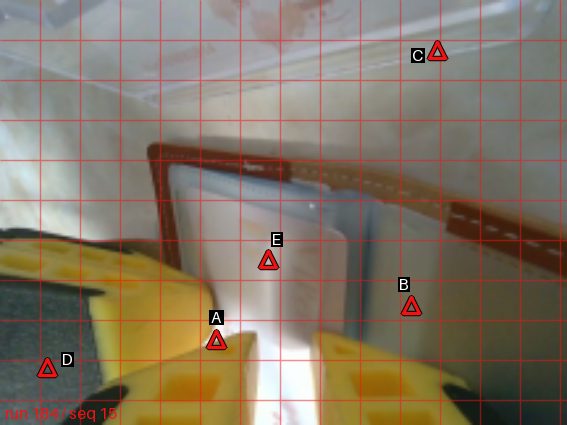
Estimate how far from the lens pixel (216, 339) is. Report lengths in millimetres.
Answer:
131
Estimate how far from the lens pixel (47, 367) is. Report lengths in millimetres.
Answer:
79
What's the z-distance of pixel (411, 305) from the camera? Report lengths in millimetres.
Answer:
81
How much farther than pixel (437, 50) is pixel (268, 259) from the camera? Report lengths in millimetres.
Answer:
35
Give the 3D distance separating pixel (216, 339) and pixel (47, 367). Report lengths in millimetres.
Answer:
61
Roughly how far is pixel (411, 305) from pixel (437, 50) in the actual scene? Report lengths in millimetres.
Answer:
55
